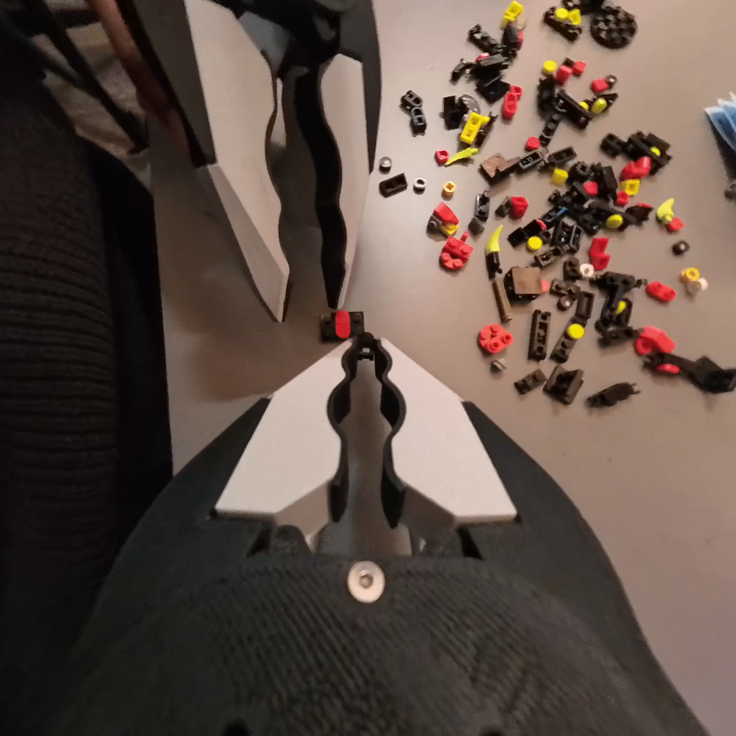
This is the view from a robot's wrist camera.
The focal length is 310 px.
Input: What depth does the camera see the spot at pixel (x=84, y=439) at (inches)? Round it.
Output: 5 inches
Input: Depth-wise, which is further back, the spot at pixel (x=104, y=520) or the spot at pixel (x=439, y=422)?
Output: The spot at pixel (x=104, y=520)
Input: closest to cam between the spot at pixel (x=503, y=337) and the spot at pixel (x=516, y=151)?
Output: The spot at pixel (x=503, y=337)
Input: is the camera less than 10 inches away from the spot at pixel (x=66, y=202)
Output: Yes
